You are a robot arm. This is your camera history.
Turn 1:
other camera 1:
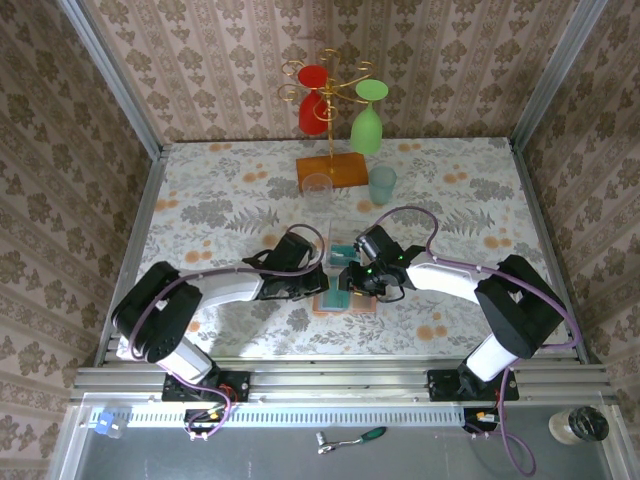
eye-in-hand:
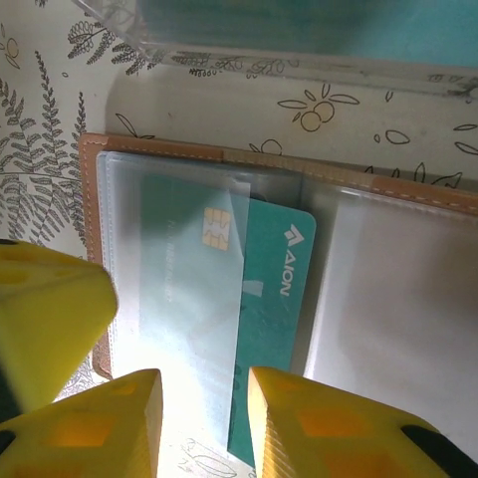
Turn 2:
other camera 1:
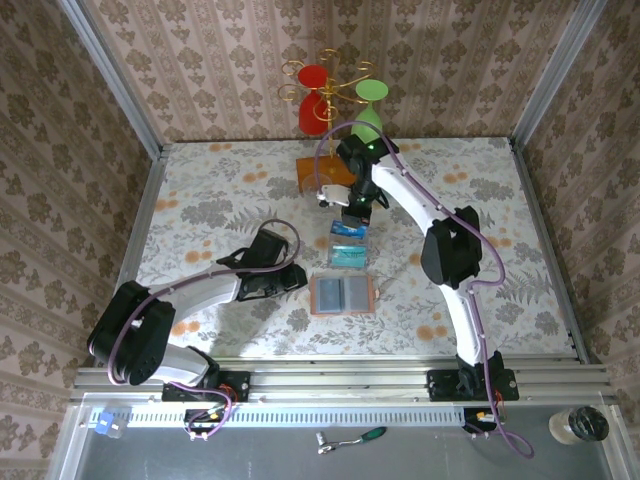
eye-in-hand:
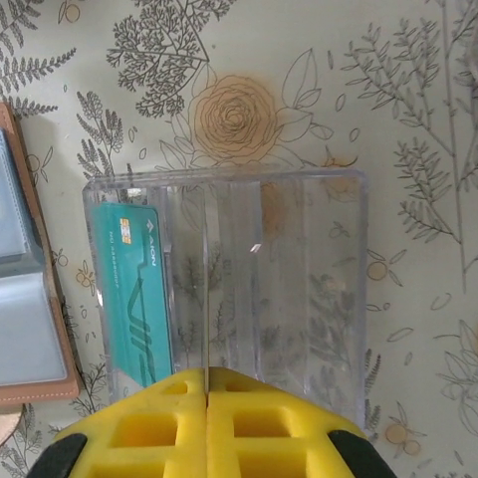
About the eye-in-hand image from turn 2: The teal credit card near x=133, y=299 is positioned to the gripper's left.
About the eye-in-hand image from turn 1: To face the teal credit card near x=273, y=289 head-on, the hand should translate 0.7 inches to the right and 0.7 inches up.
